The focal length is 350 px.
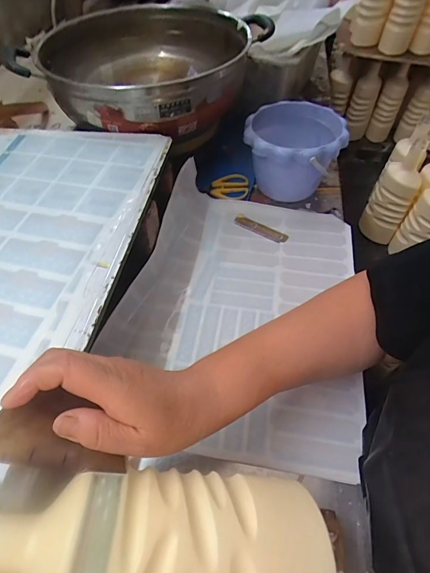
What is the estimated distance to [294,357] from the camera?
1.021 ft

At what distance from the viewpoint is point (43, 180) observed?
1.476ft

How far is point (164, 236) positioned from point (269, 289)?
0.168 m

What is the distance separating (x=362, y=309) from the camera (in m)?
0.331

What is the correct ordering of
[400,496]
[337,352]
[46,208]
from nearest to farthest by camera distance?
[400,496] → [337,352] → [46,208]

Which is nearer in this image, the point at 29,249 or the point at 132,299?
the point at 29,249

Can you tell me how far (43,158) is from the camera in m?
0.478

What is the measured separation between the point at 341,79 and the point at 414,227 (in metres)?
0.709

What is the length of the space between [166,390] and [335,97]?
128.5 cm

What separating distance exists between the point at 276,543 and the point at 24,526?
0.153 meters

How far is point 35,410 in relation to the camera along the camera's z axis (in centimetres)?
22.5

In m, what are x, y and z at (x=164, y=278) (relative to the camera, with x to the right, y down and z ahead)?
(-0.072, -0.011, 0.496)

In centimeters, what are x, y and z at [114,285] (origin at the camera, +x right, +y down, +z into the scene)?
(-10.1, -0.1, 35.1)

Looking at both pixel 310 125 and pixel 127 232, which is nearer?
pixel 127 232

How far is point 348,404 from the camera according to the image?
0.402m

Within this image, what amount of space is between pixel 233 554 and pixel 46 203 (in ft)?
1.307

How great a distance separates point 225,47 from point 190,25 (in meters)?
0.080

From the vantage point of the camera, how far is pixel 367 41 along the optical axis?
3.803 ft

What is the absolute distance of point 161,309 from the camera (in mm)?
478

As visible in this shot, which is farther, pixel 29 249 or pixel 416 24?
pixel 416 24

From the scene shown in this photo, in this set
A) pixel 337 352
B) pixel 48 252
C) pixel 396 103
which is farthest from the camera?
pixel 396 103

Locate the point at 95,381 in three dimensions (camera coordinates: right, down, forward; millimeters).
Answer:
(-77, 61, 225)

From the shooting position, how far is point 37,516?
0.693ft
